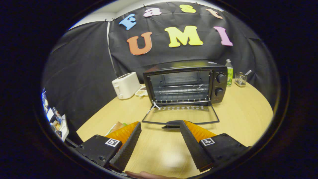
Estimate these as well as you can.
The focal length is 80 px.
The point at <153, 38> — depth?
Answer:
68.0 cm
camera to the white toaster at pixel <125, 85> distance pls
Answer:
50.3 cm
From this vantage point, how far off is the door handle at pixel <173, 123>?
Answer:
23.8 cm
